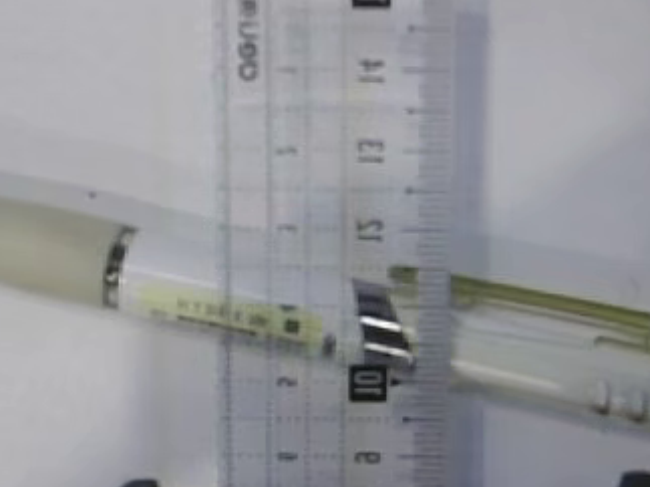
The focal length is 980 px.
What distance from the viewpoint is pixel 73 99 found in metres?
0.142

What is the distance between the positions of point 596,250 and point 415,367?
1.25 inches

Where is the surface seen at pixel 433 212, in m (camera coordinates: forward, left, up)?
(0.128, -0.014, 0.004)

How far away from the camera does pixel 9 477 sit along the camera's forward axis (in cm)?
14.7

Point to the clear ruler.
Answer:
(337,359)

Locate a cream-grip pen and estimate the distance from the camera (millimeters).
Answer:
(147, 284), 133 millimeters

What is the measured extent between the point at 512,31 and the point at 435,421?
5.5 centimetres

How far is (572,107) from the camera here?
137mm

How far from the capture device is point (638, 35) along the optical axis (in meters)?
0.136

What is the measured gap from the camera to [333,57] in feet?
0.414

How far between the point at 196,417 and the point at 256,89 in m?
0.049

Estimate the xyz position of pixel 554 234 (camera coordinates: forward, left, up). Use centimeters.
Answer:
(13.9, -3.3, 0.1)

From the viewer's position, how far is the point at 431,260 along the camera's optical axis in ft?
0.426

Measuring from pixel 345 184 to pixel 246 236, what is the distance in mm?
15

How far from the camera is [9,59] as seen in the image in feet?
0.467

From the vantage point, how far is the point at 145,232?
136 mm
